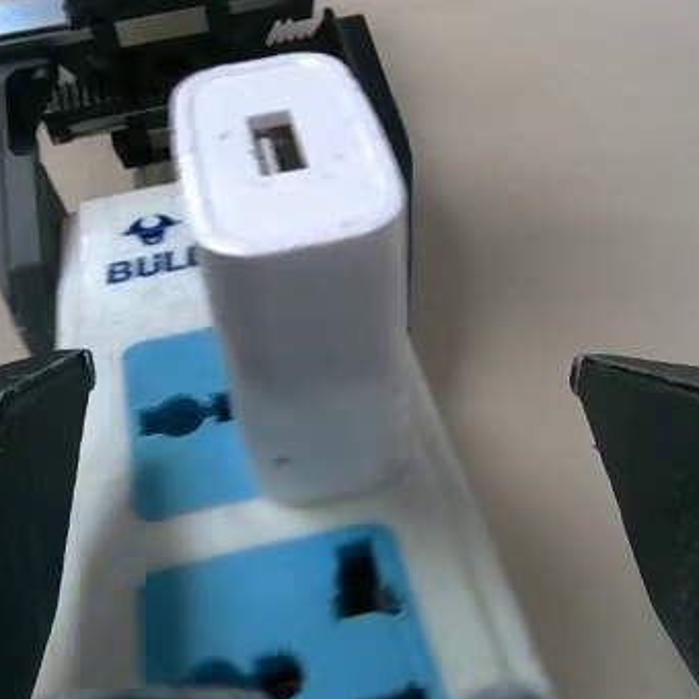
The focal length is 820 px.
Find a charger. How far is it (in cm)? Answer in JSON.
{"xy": [292, 262], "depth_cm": 8.9}
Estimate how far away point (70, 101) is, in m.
0.181
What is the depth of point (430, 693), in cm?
9.1
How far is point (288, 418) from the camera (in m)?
0.101
